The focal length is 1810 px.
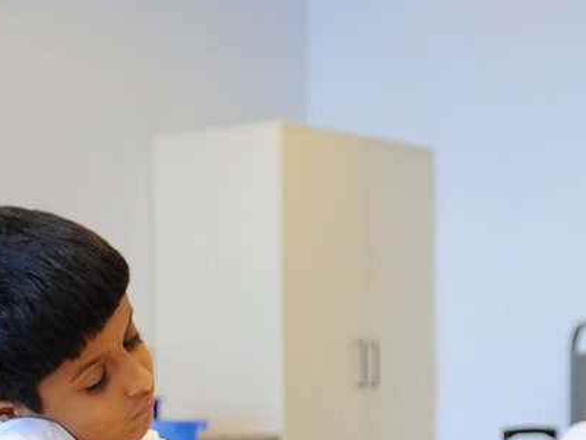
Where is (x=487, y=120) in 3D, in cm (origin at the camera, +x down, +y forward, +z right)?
(-34, 634, 66)

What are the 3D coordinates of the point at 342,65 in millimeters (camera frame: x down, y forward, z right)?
(-572, 6775, 178)

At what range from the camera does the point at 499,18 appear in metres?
6.35

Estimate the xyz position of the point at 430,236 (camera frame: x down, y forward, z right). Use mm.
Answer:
(58, 6438, 477)

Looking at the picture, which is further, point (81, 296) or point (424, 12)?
point (424, 12)

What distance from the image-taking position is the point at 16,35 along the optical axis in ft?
18.3

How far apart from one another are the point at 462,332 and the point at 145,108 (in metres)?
1.35

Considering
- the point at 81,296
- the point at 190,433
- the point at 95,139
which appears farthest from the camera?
the point at 95,139

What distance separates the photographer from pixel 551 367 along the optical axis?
6.11 meters

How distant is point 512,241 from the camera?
623 cm

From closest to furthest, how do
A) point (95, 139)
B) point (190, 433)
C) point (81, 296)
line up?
point (81, 296), point (190, 433), point (95, 139)

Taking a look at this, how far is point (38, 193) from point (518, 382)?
176 cm

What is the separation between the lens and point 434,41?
21.4ft

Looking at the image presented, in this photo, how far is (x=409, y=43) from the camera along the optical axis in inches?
259

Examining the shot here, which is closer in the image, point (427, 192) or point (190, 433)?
point (190, 433)

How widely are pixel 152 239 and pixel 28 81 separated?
74 centimetres

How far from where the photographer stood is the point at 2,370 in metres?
1.59

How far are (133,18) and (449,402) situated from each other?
5.65ft

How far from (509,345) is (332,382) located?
719 millimetres

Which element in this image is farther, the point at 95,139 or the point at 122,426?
the point at 95,139

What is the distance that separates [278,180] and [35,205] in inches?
29.7

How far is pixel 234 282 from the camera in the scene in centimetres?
572

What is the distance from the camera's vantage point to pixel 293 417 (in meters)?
5.59
